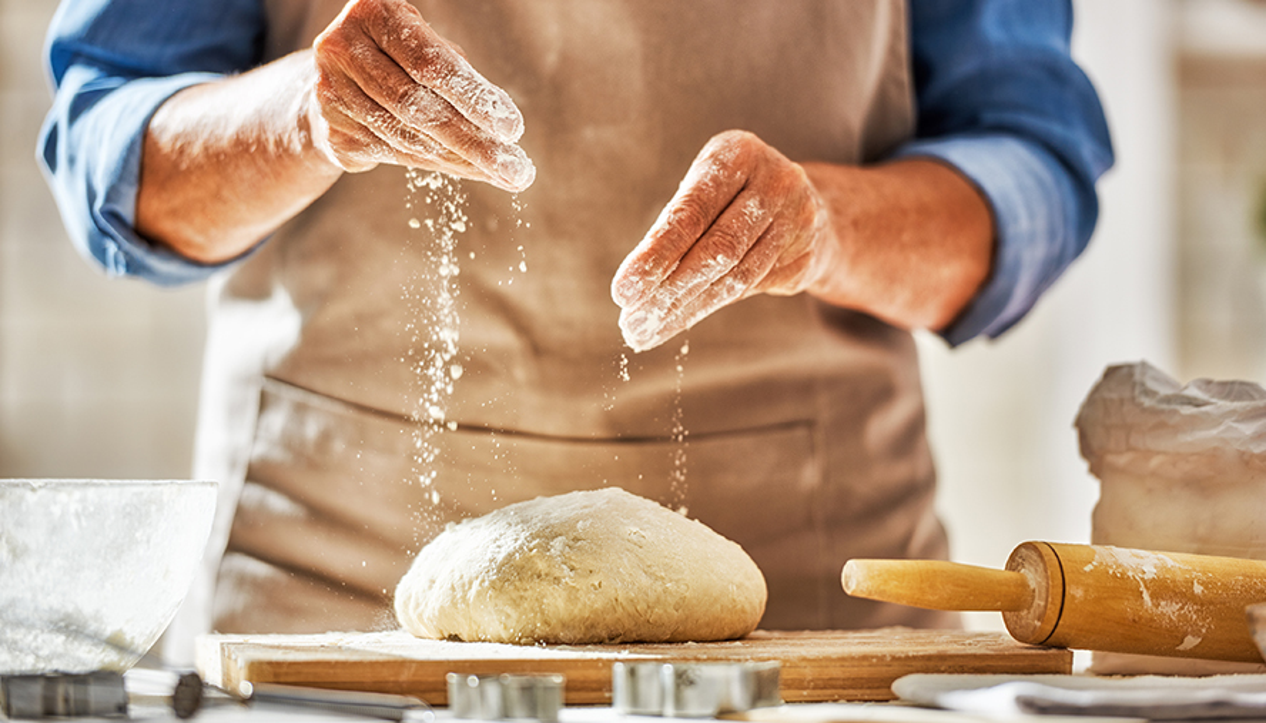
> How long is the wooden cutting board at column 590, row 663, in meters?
0.44 meters
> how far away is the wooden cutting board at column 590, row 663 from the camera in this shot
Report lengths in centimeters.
92 centimeters
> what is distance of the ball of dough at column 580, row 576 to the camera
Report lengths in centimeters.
100 centimeters
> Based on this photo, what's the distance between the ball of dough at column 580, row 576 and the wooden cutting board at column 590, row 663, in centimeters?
9 centimeters
